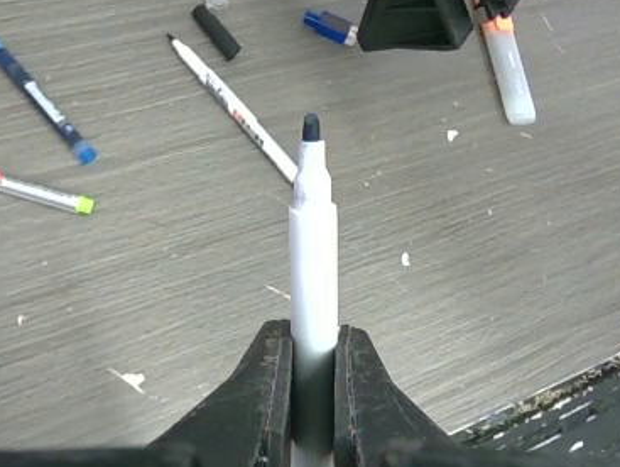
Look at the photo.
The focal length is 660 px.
> What distance separates the spot at (237, 263) from the camera?
1) 26.8 cm
2) 40.7 cm
2
> Checking: how far is the spot at (328, 361) from my camera right now?
1) 5.7 cm
2) 11.7 cm
3) 2.8 cm
2
> As seen in the photo, which lies farther from the camera: the spot at (12, 188) or the spot at (141, 48)?
1) the spot at (12, 188)
2) the spot at (141, 48)
2
> What's the camera depth reading for the spot at (588, 444)?
1) 20.3 cm
2) 43.7 cm
2
> Tell me the distance from the camera to the spot at (48, 87).
1) 19.0 cm
2) 40.7 cm
2
> Not the pixel distance, the real one: how far is the spot at (48, 87) from the spot at (186, 27)?
1) 20.0 cm
2) 10.0 cm
2
> how far away is the spot at (237, 263) from the spot at (141, 48)
1) 15.4 cm
2) 29.5 cm
1
> I'd like to know the distance between the spot at (588, 444) and the spot at (328, 361).
1) 19.4 cm
2) 78.3 cm
3) 38.9 cm
4) 9.6 cm
3
